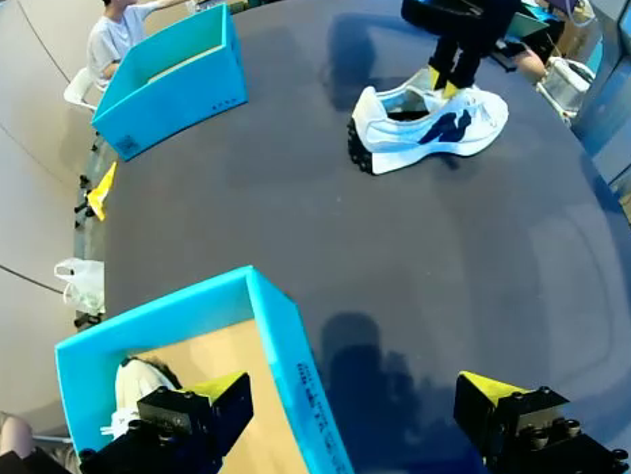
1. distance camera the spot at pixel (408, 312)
around 32.0 cm
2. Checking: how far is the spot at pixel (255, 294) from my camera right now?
around 21.0 cm
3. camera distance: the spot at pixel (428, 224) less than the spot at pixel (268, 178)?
yes
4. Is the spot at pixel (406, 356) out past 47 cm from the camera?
no
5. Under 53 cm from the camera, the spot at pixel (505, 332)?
yes
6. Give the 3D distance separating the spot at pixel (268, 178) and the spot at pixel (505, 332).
around 39.9 cm
